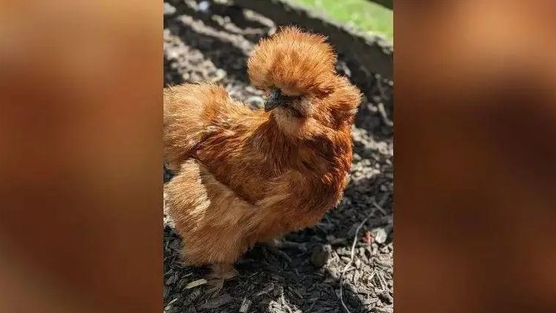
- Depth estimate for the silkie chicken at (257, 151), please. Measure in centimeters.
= 89.5
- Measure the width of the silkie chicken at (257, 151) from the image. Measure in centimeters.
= 22.9
